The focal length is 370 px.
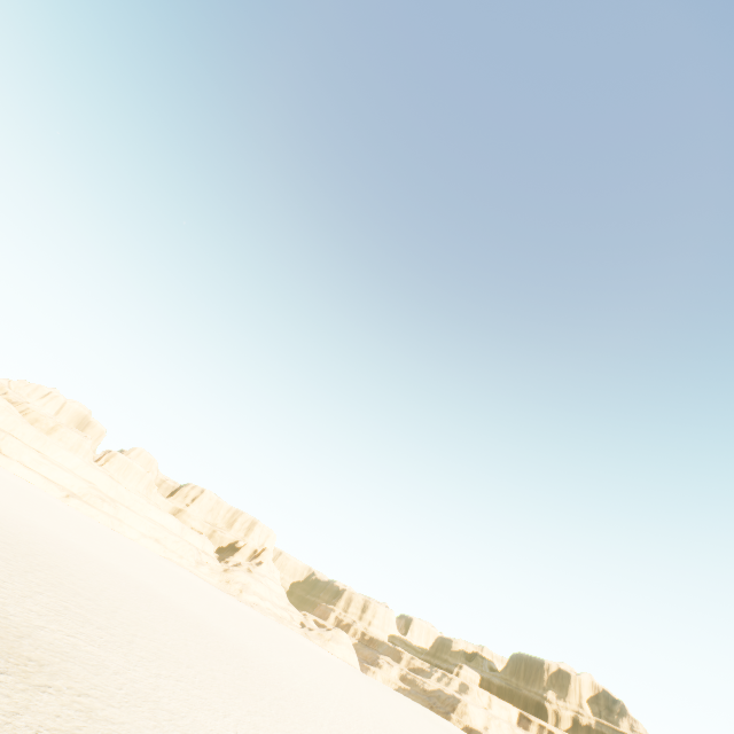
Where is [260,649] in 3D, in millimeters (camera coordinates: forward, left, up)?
(29562, 8545, -22772)

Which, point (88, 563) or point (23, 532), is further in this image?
point (88, 563)

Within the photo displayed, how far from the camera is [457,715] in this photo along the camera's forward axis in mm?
68062

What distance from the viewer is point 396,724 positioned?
31844 millimetres

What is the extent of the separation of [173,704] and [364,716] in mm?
23312

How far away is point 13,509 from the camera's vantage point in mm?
27750

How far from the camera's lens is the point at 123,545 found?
5572 centimetres

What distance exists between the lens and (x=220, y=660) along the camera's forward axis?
18062 millimetres

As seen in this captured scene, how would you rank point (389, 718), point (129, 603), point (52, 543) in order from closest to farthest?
point (129, 603) → point (52, 543) → point (389, 718)

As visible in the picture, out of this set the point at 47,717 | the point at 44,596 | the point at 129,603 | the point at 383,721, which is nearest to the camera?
the point at 47,717

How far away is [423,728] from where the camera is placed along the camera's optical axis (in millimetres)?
41469

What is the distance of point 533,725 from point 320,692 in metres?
75.0

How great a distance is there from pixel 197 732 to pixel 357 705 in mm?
27338

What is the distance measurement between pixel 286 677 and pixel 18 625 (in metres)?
20.2

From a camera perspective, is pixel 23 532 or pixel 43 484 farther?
pixel 43 484

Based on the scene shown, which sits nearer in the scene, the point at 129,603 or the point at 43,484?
the point at 129,603

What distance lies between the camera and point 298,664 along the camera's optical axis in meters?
34.1

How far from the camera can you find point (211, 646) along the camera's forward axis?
788 inches

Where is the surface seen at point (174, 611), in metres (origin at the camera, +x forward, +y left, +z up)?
(24.09, 12.61, -16.08)

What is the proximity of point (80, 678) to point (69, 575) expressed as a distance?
12.2 m

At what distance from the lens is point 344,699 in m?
29.1

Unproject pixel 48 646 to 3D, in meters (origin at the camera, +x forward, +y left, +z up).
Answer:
(9.05, 7.85, -6.88)

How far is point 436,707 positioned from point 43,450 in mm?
93711
